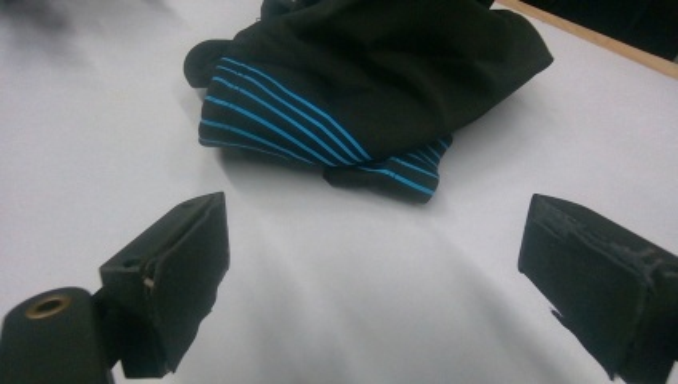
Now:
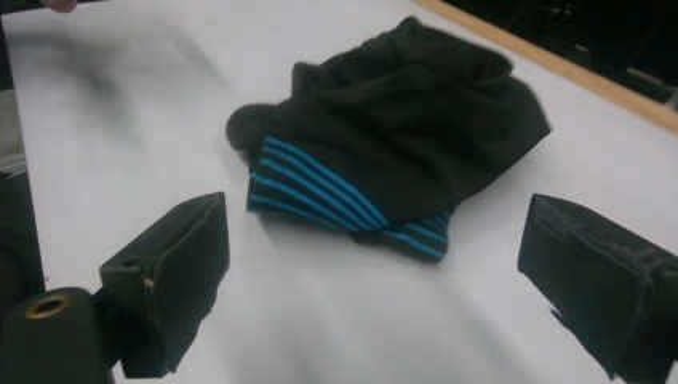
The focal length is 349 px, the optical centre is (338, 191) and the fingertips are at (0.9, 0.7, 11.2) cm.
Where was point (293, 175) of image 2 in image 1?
[252, 97]
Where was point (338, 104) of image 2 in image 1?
[307, 24]
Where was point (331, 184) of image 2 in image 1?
[298, 110]
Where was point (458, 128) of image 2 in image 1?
[448, 43]
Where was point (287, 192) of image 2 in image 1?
[245, 117]
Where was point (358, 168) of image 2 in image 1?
[331, 93]
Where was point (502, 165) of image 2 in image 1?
[500, 91]
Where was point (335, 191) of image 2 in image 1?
[303, 117]
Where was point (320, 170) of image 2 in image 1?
[285, 93]
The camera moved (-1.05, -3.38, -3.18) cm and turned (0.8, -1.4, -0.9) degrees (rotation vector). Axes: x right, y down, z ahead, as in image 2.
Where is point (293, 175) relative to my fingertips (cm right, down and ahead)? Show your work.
Same point in image 1: (252, 97)
Lens distortion: small
Without the rotation = (252, 97) rotated by (-0.8, 1.4, 0.9) degrees = (263, 101)
Shift in y = 101 − 175 = -74 px
Pixels from centre = 101 − 191 = -90 px
Depth = (focal length × move down − pixels from centre × move ahead) ÷ shift = (349 × (-3.38) − (-90) × (-3.18)) ÷ (-74) = (-1179.62 − 286.2) ÷ (-74) = -1465.82 ÷ (-74) = 19.8 cm
Right of the camera = (x − centre x) × depth ÷ focal length = (293 − 338) × 19.8 ÷ 349 = -2.6 cm
Down from the camera = (y − centre y) × depth ÷ focal length = (175 − 191) × 19.8 ÷ 349 = -0.9 cm
Offset = (right, down, depth) − fingertips = (-2.6, -0.9, 19.8) − (0.9, 0.7, 11.2) = (-3.5, -1.6, 8.6) cm
Between the fingers? no
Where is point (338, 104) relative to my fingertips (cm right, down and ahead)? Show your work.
Same point in image 1: (307, 24)
Lens distortion: small
Without the rotation = (307, 24) rotated by (-0.8, 1.4, 0.9) degrees = (318, 30)
Shift in y = 30 − 104 = -74 px
Pixels from centre = 30 − 191 = -161 px
Depth = (focal length × move down − pixels from centre × move ahead) ÷ shift = (349 × (-3.38) − (-161) × (-3.18)) ÷ (-74) = (-1179.62 − 511.98) ÷ (-74) = -1691.6 ÷ (-74) = 22.9 cm
Right of the camera = (x − centre x) × depth ÷ focal length = (338 − 338) × 22.9 ÷ 349 = 0.0 cm
Down from the camera = (y − centre y) × depth ÷ focal length = (104 − 191) × 22.9 ÷ 349 = -5.7 cm
Offset = (right, down, depth) − fingertips = (0.0, -5.7, 22.9) − (0.9, 0.7, 11.2) = (-0.9, -6.4, 11.7) cm
Between the fingers? no
